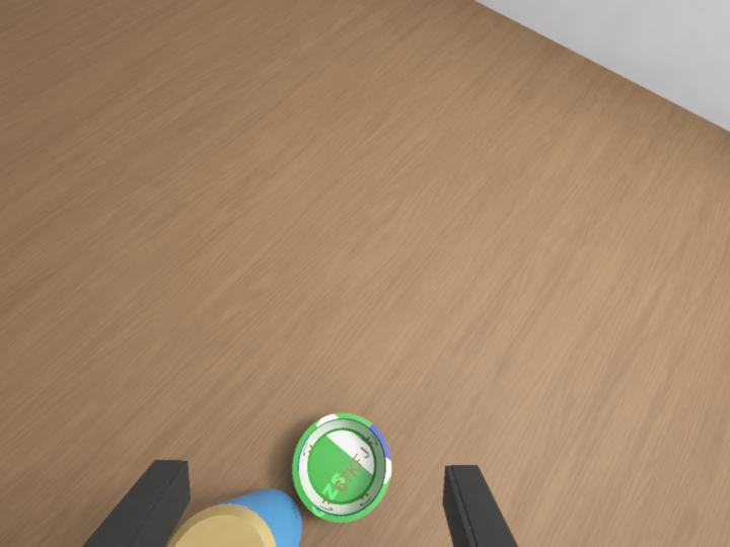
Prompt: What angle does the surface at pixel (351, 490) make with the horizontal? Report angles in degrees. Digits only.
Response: 0

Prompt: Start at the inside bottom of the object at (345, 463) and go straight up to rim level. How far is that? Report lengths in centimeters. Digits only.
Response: 2.4

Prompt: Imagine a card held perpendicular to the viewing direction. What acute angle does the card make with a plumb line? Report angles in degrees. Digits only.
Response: 65

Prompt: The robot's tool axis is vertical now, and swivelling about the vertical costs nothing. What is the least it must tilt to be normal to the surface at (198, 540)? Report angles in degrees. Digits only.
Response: 0

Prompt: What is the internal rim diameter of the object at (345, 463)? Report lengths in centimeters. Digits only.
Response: 6.4

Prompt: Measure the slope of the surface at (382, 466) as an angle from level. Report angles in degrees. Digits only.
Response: 73

